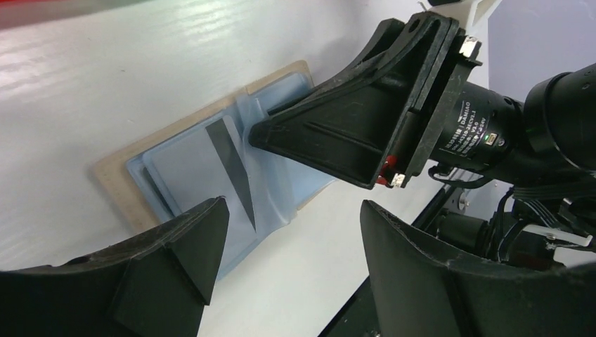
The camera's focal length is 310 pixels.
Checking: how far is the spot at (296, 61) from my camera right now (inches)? approximately 9.1 in
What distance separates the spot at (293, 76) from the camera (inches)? approximately 9.0 in
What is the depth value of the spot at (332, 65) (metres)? approximately 0.259 m
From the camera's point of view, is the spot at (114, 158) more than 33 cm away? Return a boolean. false
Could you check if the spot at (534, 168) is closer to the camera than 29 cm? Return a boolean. true
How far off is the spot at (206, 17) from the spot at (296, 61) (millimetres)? approximately 74 mm
